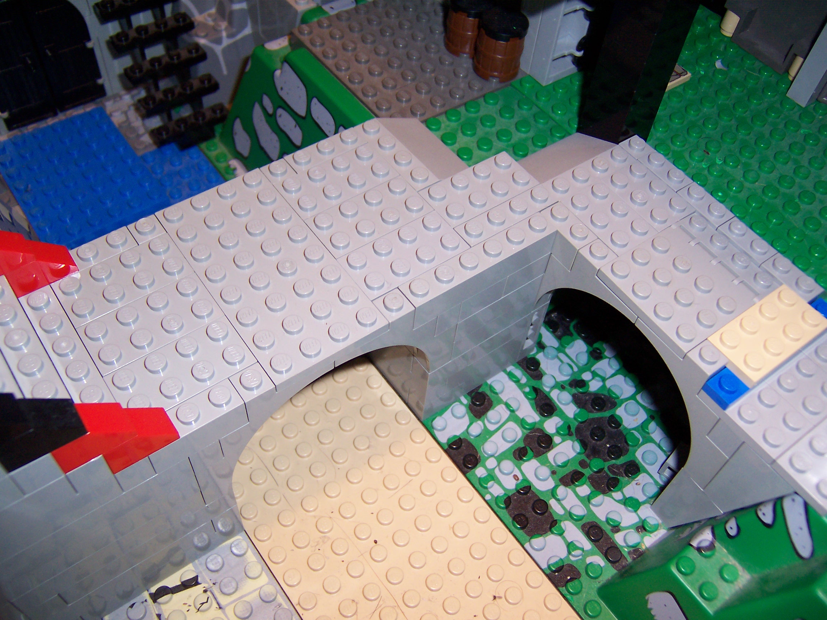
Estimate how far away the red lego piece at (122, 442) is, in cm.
16.0
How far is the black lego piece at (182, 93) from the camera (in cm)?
30.8
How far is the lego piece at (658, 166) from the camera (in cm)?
23.6
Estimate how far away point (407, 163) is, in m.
0.226
